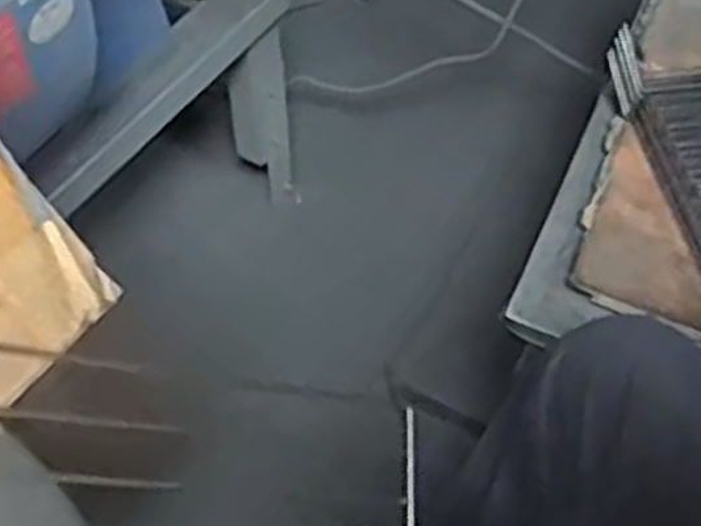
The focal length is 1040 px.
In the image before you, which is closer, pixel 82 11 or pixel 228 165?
pixel 82 11

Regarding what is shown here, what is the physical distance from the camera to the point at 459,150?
139.3 cm

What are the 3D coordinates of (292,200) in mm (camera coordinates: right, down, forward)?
(-77, -85, 1417)

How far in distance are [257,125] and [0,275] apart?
0.91 meters

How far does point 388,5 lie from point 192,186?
42.3cm

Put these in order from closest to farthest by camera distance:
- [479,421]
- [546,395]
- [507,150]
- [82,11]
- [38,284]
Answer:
[38,284], [546,395], [82,11], [479,421], [507,150]

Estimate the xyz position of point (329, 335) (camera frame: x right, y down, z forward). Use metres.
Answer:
(-0.027, 0.099, 1.422)

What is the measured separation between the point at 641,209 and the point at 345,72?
3.110 ft

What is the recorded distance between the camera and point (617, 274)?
765mm

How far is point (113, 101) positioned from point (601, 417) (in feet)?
2.08

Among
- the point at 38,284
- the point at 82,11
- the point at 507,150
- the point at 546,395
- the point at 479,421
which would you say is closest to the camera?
the point at 38,284

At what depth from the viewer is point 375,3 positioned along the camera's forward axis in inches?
62.79

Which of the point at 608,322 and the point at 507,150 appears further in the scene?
the point at 507,150

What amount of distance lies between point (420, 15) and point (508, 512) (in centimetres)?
103.4

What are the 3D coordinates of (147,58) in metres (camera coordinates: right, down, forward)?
(-0.209, -0.213, 1.090)

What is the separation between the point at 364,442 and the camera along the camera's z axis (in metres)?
1.41

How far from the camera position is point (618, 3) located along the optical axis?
1837mm

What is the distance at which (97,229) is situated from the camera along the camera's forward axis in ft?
4.60

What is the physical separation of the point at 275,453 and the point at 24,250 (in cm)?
99.1

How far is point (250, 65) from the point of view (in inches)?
49.51

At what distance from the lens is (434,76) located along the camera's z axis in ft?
4.69

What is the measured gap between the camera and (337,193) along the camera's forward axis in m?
1.42

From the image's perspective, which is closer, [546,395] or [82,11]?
[546,395]
